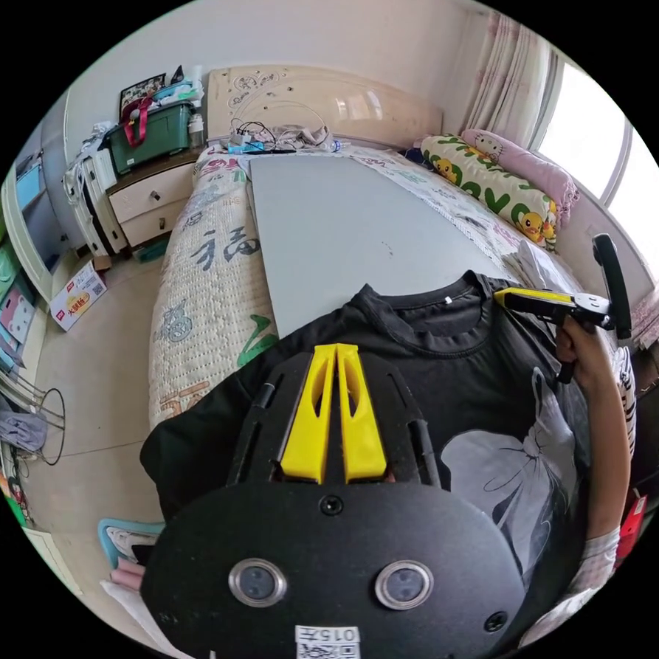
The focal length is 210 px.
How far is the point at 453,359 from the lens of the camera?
0.223 metres

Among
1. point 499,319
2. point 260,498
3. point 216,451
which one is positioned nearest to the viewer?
point 260,498

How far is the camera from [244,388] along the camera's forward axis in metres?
0.186

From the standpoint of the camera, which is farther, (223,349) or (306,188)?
(306,188)

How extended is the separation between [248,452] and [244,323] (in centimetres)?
20.5

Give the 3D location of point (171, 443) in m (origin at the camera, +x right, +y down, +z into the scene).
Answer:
(-0.152, 0.105, 0.144)

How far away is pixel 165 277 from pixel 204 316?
167 millimetres

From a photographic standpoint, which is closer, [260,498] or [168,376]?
[260,498]

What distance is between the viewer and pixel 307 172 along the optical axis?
618 millimetres

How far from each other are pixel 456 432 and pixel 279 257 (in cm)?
32.6

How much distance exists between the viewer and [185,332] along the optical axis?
23.7 centimetres

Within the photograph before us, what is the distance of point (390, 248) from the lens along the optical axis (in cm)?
35.4

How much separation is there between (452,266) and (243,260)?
15.20 inches

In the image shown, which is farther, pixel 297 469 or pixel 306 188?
pixel 306 188

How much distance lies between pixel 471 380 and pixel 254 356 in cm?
25.7

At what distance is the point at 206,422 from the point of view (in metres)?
0.163

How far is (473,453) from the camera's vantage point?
0.158 meters

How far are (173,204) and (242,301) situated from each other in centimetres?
127.8

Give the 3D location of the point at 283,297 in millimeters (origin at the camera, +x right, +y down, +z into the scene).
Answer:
(-57, -40, 254)

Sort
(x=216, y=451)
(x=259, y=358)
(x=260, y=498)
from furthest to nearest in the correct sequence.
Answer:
1. (x=259, y=358)
2. (x=216, y=451)
3. (x=260, y=498)

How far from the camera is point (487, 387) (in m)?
0.206

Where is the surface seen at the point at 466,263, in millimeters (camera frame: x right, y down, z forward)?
(292, -148, 377)

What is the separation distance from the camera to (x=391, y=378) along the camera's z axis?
9.2 centimetres
